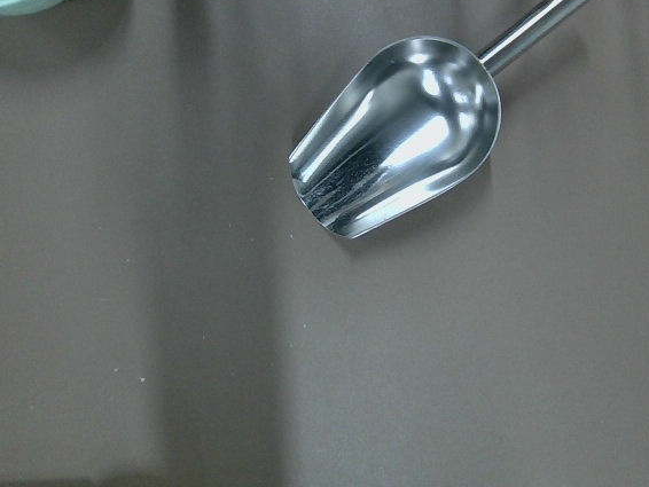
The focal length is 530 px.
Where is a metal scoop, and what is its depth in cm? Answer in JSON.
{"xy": [401, 138], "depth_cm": 34.3}
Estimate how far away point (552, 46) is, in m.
0.372
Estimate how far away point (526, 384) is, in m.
0.366
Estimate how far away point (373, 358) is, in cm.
36.6
